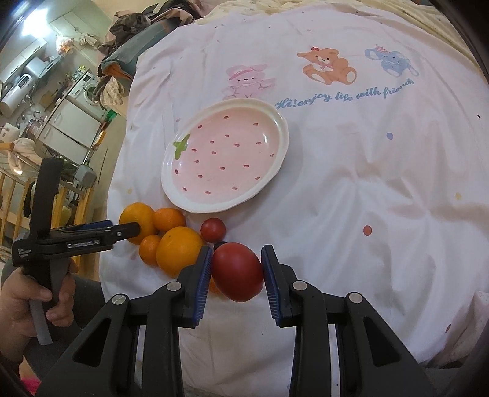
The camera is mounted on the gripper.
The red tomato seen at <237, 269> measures 3cm across.
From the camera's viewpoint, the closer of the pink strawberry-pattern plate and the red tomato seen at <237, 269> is the red tomato.
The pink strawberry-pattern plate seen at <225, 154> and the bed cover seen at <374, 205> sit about 22cm from each other.
